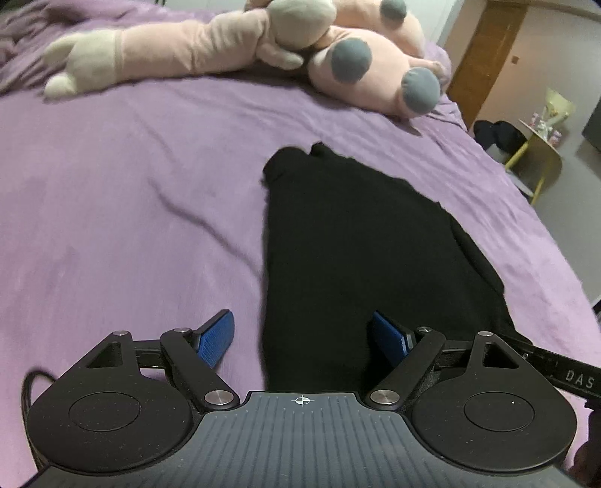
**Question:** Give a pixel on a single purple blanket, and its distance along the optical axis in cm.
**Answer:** (x=131, y=210), 20.0 centimetres

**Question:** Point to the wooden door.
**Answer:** (x=485, y=56)

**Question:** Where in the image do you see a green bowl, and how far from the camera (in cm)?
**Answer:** I don't see any green bowl in this image.

